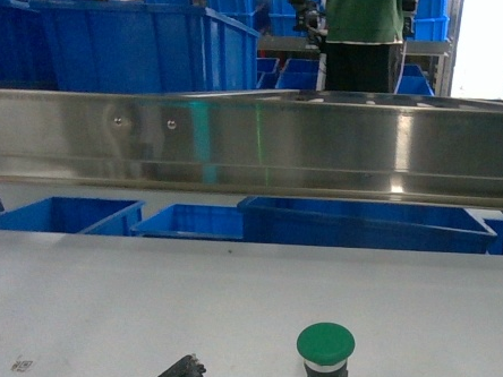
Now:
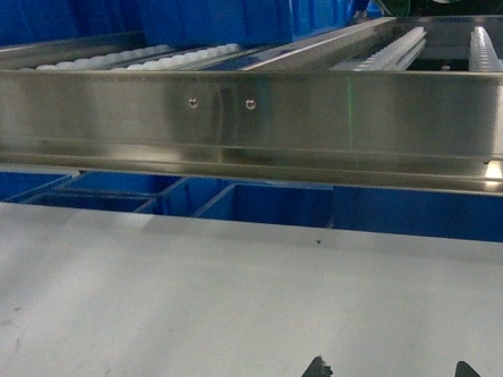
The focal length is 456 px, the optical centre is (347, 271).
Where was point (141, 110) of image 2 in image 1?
[66, 127]
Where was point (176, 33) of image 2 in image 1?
[91, 85]
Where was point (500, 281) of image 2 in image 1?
[386, 276]
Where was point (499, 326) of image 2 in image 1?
[385, 306]
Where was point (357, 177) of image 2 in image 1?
[264, 188]
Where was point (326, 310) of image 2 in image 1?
[238, 300]
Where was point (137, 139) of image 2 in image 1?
[60, 154]
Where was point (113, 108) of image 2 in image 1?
[38, 124]
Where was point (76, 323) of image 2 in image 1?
out of view
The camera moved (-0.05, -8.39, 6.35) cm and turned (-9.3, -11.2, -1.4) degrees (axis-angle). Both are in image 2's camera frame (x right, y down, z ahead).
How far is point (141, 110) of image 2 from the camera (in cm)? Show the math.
In image 1: (66, 127)
Lens distortion: small
With the camera's turn undone = (66, 127) rotated by (9.3, 11.2, 1.4) degrees = (168, 53)
Disparity in y = 53 − 110 = -57 px
Pixels from centre = 53 − 271 = -218 px
Depth = (focal length × move down − pixels from centre × move ahead) ÷ disparity = (456 × (-8.39) − (-218) × 6.35) ÷ (-57) = (-3825.84 − (-1384.3)) ÷ (-57) = -2441.54 ÷ (-57) = 42.8 cm
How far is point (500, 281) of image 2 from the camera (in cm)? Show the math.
In image 1: (386, 276)
Lens distortion: small
With the camera's turn undone = (386, 276) rotated by (9.3, 11.2, 1.4) degrees = (481, 202)
Disparity in y = 202 − 281 = -79 px
Pixels from centre = 202 − 271 = -69 px
Depth = (focal length × move down − pixels from centre × move ahead) ÷ disparity = (456 × (-8.39) − (-69) × 6.35) ÷ (-79) = (-3825.84 − (-438.15)) ÷ (-79) = -3387.69 ÷ (-79) = 42.9 cm
